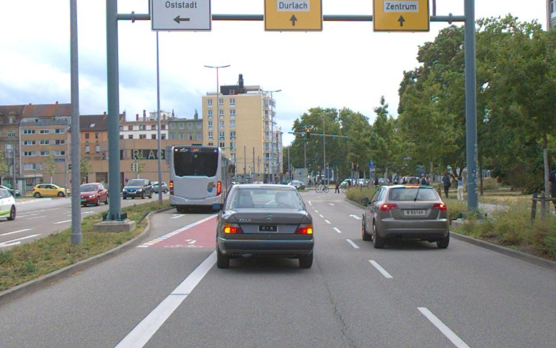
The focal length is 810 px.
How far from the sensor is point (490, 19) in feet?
176

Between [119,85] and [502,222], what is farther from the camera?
[119,85]

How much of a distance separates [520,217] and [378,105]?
26048mm

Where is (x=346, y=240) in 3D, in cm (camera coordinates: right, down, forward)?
(176, 164, 2072)

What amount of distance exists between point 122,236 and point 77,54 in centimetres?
487

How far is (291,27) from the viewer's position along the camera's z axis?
23918mm

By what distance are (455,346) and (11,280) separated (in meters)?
6.74

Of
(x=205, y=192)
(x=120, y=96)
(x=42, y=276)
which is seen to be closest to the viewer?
(x=42, y=276)

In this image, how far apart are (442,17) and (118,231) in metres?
11.3

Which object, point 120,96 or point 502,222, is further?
point 120,96

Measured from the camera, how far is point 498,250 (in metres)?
17.5

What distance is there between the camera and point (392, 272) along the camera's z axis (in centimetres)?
1343

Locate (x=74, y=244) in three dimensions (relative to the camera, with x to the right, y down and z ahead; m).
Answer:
(-4.56, 1.50, 18.31)

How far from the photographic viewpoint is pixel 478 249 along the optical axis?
17.8 m

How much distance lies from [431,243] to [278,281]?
8158 millimetres

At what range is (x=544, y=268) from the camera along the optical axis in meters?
13.9

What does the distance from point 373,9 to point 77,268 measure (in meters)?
13.8

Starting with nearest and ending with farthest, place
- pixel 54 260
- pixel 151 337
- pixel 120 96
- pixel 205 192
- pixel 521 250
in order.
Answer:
pixel 151 337 → pixel 54 260 → pixel 521 250 → pixel 120 96 → pixel 205 192

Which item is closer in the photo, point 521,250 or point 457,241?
point 521,250

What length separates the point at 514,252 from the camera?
651 inches

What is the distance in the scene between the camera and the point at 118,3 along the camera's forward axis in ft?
77.9

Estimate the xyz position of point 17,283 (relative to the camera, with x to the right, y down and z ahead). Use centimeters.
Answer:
(-358, 143, 1127)

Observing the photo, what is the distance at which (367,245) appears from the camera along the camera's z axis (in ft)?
63.0
